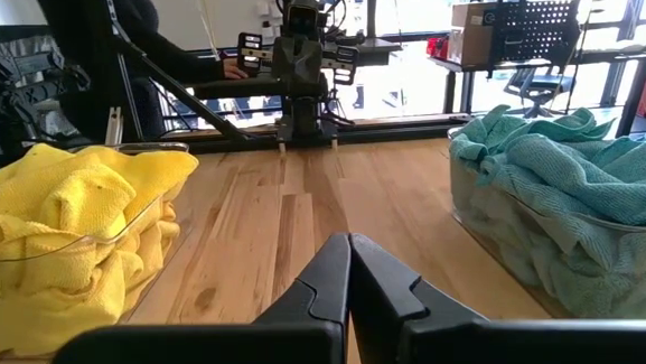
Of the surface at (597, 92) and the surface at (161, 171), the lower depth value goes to the surface at (161, 171).
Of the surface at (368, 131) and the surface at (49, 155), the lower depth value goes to the surface at (49, 155).
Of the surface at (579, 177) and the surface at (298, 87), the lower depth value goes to the surface at (579, 177).
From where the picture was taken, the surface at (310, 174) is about 0.63 m away.
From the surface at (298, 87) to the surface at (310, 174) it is 0.18 m.
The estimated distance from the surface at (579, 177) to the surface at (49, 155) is 0.44 m.
